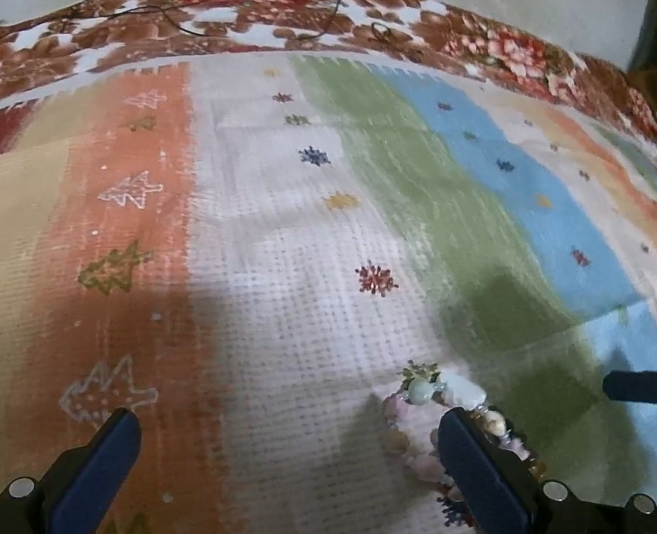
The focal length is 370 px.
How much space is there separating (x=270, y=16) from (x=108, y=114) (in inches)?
16.27

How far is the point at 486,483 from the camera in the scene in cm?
7.4

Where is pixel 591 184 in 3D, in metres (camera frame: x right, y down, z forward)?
(0.319, -0.108, 0.357)

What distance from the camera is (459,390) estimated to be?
0.15 meters

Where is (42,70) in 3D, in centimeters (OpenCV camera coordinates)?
(-39.4, -30.4, 35.8)

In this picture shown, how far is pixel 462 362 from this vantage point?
0.17 metres

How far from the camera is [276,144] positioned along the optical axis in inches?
10.38

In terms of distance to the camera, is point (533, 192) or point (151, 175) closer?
point (151, 175)

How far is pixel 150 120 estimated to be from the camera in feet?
0.89

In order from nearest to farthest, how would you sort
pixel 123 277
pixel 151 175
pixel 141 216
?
pixel 123 277
pixel 141 216
pixel 151 175

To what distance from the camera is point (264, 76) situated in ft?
1.18

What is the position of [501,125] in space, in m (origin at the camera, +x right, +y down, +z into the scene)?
(0.214, -0.177, 0.398)

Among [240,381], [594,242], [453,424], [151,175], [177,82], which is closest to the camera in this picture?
[453,424]

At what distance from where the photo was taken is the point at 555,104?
0.60m

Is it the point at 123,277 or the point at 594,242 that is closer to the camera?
the point at 123,277

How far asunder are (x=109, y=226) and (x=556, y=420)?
0.27 meters

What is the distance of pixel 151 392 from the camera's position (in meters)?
0.13

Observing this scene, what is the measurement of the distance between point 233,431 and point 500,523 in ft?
0.33

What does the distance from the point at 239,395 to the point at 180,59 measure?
0.42 m

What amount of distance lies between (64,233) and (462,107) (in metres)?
0.43

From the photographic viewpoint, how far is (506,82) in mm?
597

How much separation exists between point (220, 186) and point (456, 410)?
0.18 metres

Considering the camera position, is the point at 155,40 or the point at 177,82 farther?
the point at 155,40
